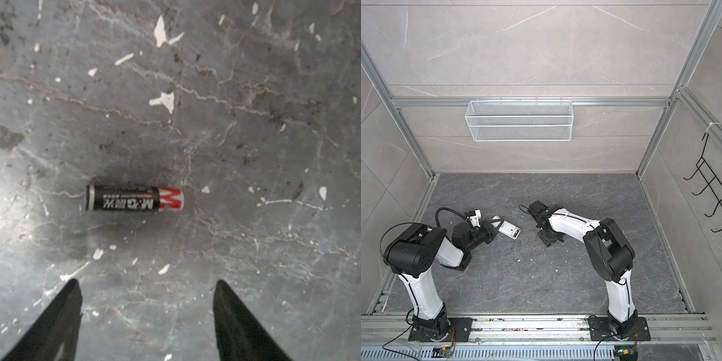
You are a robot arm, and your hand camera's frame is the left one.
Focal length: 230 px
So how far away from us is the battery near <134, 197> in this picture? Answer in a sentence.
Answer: The battery near <134, 197> sits about 102 mm away.
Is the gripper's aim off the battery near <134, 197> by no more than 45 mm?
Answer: Yep.
